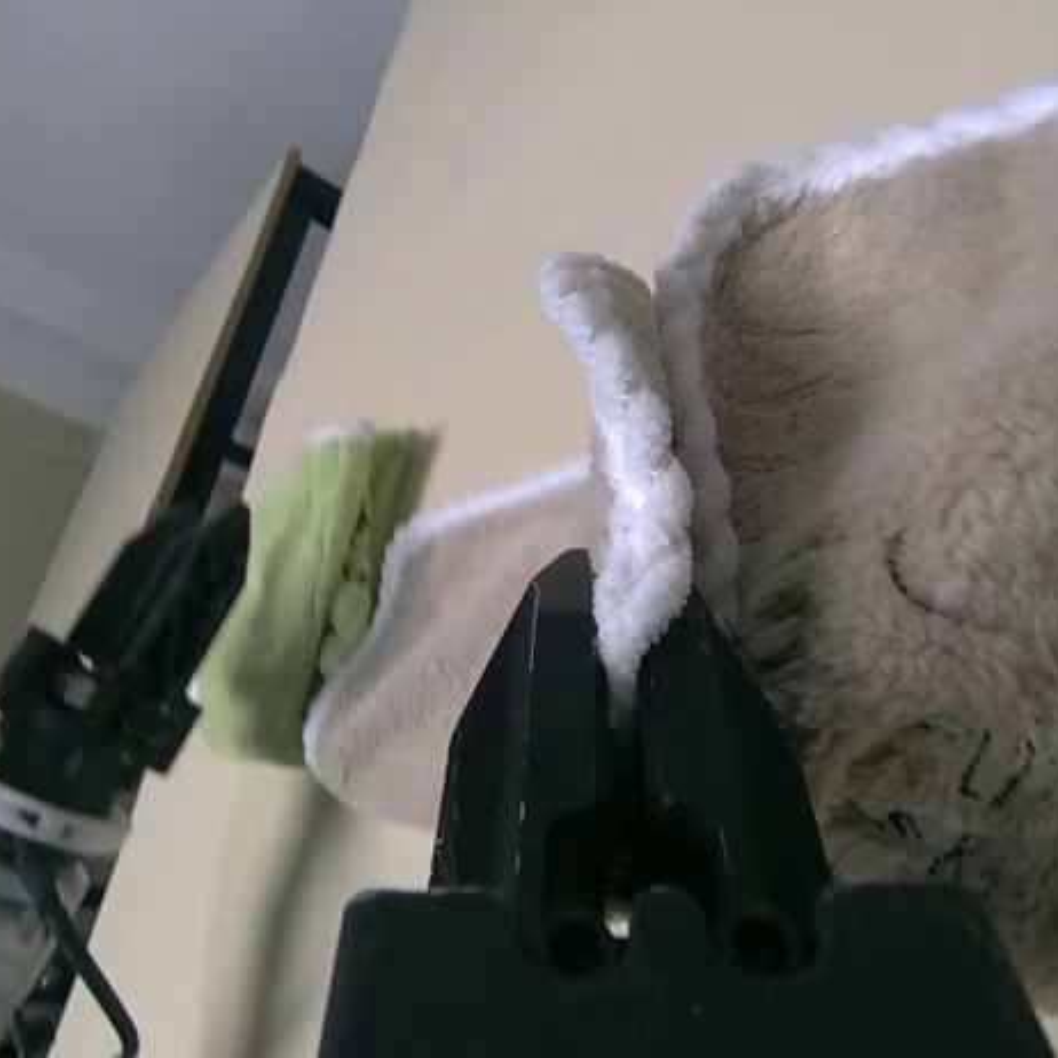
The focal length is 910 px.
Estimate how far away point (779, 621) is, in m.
0.125
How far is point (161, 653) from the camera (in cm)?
29.4
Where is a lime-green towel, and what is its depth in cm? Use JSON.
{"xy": [301, 617], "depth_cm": 37.7}
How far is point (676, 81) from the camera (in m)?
0.357
